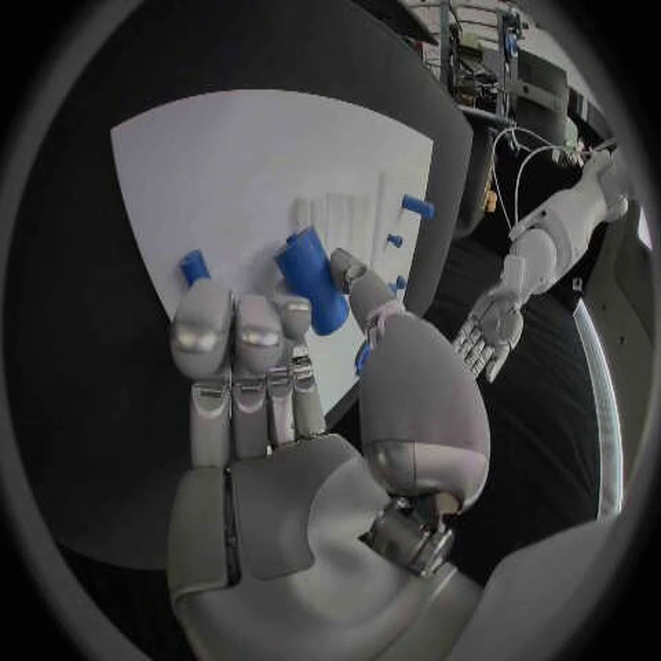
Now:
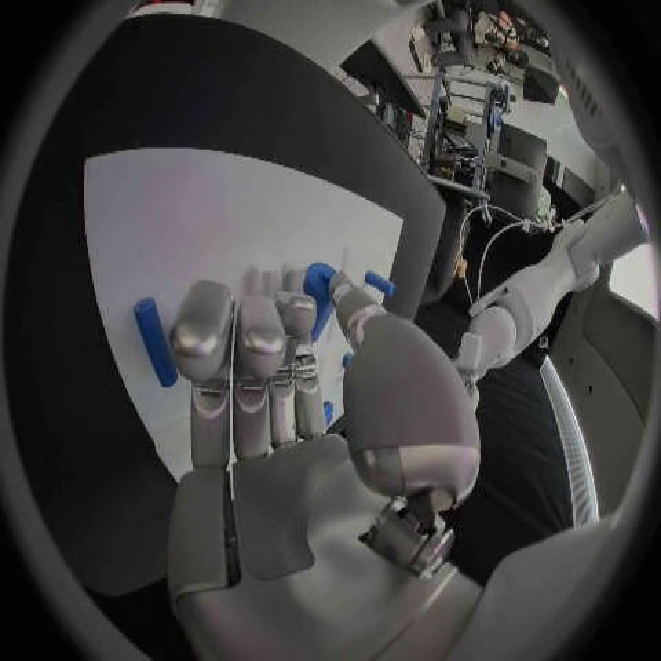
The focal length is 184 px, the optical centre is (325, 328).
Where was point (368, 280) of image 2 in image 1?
[405, 205]
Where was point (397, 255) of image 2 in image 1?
[430, 181]
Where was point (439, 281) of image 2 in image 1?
[470, 215]
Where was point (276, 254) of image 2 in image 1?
[315, 180]
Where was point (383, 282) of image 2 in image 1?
[421, 206]
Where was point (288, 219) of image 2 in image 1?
[324, 144]
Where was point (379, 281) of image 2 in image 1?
[417, 205]
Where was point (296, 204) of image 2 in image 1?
[330, 128]
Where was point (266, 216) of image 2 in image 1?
[302, 142]
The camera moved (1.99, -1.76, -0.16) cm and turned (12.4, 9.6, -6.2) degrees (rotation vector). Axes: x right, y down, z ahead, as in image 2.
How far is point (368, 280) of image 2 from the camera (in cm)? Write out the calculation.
In image 1: (405, 205)
Lens distortion: too large to triangulate
Depth by eye ≈ 25.3 cm
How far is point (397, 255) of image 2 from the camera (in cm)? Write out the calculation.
In image 1: (430, 181)
Lens distortion: too large to triangulate
Depth by eye ≈ 33.5 cm
